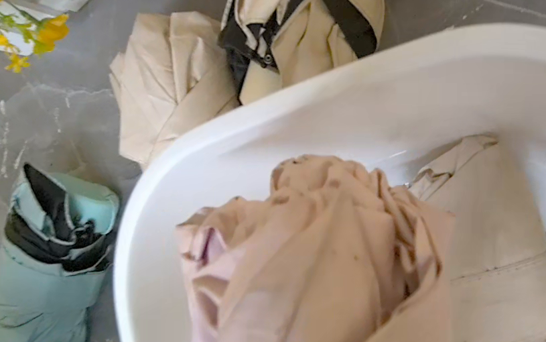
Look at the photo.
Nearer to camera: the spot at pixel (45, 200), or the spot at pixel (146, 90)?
the spot at pixel (146, 90)
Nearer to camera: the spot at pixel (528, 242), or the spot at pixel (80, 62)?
the spot at pixel (528, 242)
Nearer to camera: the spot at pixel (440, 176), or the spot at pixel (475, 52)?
the spot at pixel (475, 52)
